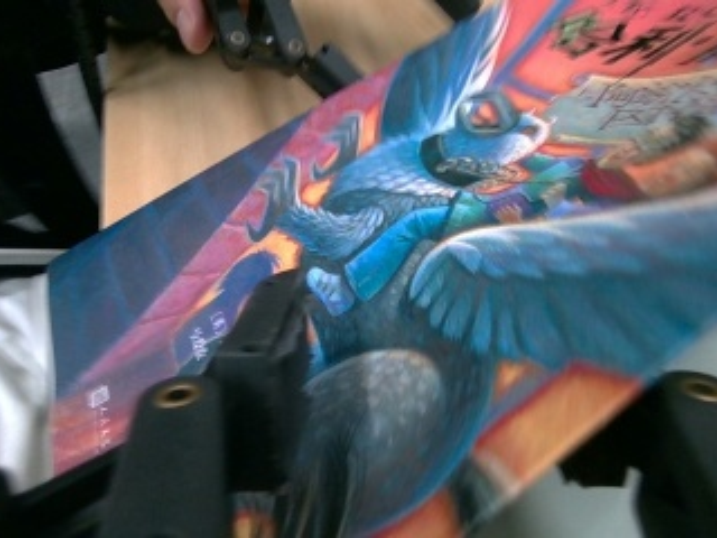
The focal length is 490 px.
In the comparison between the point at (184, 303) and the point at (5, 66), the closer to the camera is the point at (184, 303).
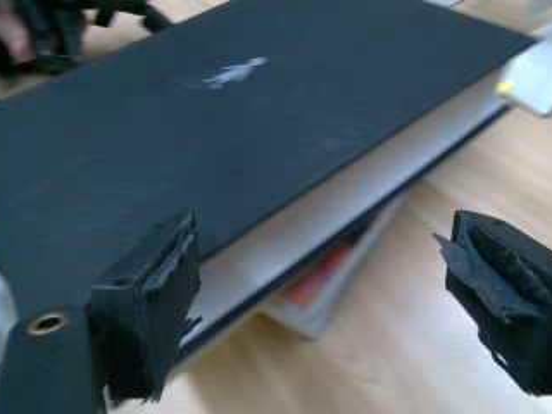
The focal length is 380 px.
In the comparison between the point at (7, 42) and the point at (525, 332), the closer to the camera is the point at (525, 332).
